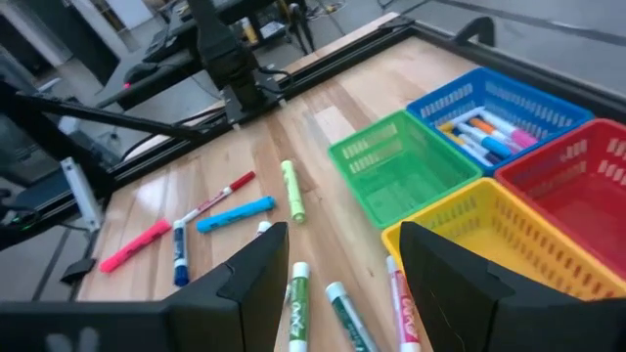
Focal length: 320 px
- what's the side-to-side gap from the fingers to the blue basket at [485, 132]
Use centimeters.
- Maybe 19.6 cm right.
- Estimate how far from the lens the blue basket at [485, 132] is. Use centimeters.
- The blue basket at [485, 132] sits about 38.3 cm away.
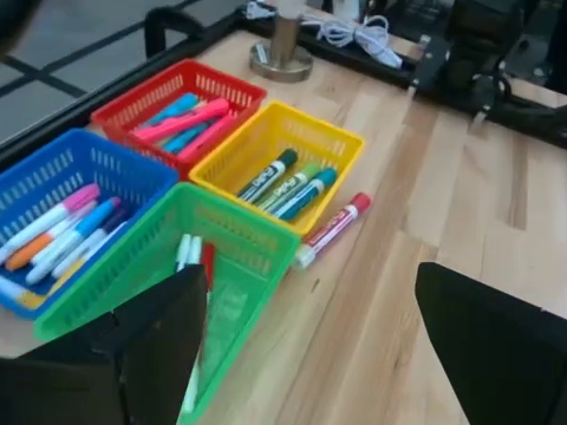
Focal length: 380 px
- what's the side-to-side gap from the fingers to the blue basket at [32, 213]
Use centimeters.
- Maybe 22.4 cm left.
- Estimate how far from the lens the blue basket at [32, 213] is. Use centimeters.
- The blue basket at [32, 213] sits about 32.5 cm away.
